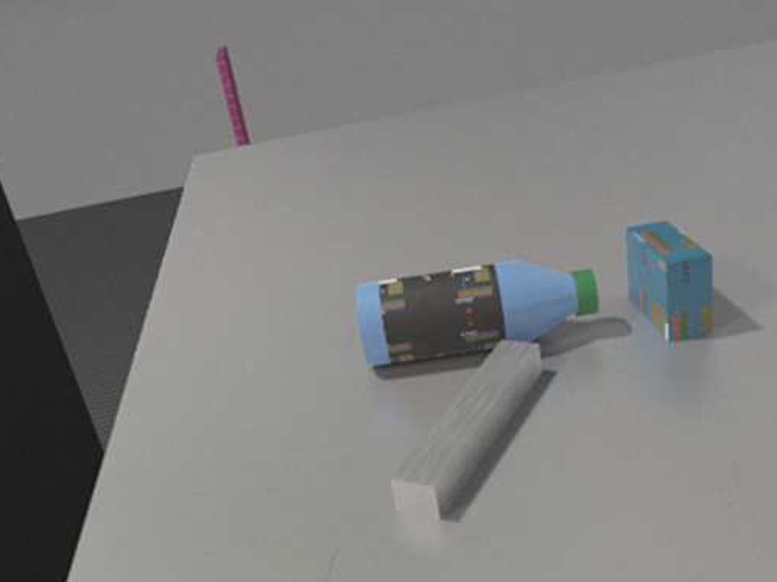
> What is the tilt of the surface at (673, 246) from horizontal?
0 degrees
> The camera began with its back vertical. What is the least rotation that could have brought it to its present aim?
23 degrees
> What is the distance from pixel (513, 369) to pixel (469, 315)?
5 cm
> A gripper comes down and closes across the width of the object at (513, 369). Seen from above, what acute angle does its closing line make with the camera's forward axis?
61 degrees
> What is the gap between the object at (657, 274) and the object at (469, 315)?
3 cm
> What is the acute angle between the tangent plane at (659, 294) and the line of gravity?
0 degrees
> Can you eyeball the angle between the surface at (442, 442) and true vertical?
90 degrees
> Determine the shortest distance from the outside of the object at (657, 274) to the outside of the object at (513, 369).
8 cm
